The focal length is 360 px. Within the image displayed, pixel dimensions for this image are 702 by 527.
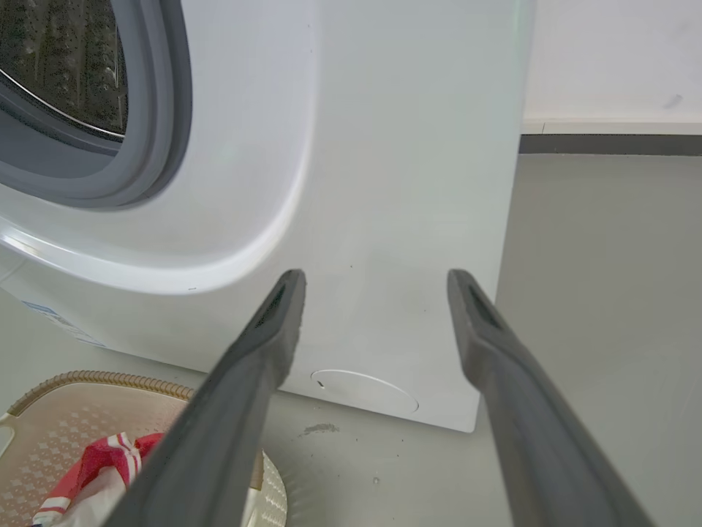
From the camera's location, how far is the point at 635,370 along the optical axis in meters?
0.414

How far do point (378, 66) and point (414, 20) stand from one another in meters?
0.019

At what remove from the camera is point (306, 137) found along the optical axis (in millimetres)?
157

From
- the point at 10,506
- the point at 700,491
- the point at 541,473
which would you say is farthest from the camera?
the point at 10,506

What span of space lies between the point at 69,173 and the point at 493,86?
31.9cm

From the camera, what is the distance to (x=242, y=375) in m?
0.077

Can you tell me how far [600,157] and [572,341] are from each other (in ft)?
1.448

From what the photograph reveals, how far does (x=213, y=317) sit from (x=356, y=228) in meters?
0.208

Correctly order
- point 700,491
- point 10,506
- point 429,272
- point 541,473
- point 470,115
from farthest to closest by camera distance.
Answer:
point 10,506 → point 700,491 → point 429,272 → point 470,115 → point 541,473

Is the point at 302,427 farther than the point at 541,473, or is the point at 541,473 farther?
the point at 302,427

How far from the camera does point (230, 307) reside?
1.001 ft

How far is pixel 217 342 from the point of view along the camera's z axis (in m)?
0.389

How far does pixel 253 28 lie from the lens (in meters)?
0.145

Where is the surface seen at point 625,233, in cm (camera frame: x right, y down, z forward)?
(44.6, -4.8, 55.1)

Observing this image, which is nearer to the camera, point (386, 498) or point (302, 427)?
point (386, 498)

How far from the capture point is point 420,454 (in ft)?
1.341

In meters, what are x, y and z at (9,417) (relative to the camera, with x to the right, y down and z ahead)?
(-0.352, 0.159, 0.370)

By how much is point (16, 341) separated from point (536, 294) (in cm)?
90.9

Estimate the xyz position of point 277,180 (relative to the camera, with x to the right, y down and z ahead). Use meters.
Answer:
(-0.041, -0.046, 0.201)

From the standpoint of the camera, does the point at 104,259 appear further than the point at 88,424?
No

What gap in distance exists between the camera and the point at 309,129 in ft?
0.498

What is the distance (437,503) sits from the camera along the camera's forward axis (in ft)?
1.226

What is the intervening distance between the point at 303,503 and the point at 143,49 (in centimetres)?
44.0
